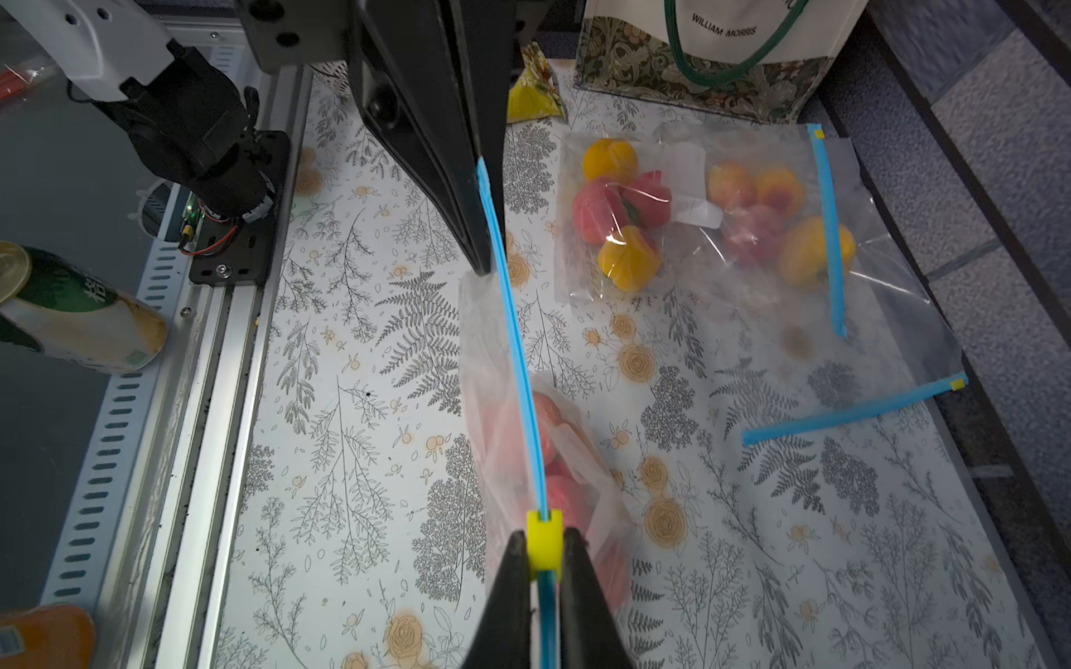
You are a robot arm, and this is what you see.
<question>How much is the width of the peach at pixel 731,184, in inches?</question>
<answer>2.3 inches</answer>
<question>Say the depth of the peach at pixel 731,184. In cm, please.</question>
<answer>43.8 centimetres</answer>
